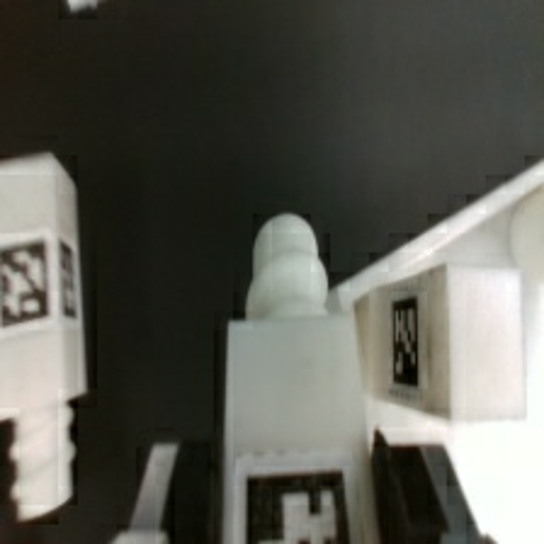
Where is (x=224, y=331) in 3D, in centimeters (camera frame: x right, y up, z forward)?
(-2.7, -1.9, 20.2)

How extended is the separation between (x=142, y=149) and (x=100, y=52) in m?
0.035

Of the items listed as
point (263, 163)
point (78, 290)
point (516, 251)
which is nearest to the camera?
point (78, 290)

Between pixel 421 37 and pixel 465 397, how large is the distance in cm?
14.5

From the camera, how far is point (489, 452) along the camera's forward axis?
0.730 feet

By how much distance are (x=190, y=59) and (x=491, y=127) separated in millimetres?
183

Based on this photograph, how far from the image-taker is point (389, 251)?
22.1 cm

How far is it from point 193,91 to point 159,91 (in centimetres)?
1.8

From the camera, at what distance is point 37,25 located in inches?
7.66

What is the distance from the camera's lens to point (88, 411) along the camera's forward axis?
188 mm

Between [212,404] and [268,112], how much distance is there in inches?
3.69

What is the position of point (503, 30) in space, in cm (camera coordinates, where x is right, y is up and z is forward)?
(14.5, 8.5, 24.4)

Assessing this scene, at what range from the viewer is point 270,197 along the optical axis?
210mm

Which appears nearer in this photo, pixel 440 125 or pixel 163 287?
pixel 163 287

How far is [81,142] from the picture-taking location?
0.639 feet

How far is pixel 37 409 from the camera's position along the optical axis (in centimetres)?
17.4

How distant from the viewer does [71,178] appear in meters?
0.193

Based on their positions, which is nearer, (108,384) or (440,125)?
(108,384)

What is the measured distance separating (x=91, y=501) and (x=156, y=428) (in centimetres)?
3.5

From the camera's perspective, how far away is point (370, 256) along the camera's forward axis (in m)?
0.219

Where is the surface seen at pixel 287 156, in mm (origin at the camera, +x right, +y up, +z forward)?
(7, 35, 213)

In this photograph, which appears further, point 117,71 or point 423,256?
point 423,256

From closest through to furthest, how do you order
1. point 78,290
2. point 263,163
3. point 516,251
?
1. point 78,290
2. point 263,163
3. point 516,251
